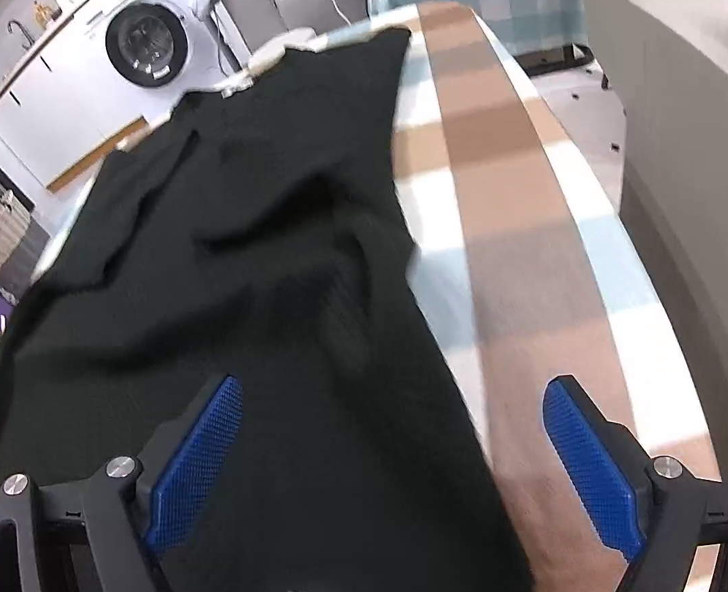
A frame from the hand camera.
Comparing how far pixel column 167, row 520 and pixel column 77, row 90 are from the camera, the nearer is pixel column 167, row 520.
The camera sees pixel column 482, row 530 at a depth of 0.139 m.
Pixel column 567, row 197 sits 0.206 m from the camera.
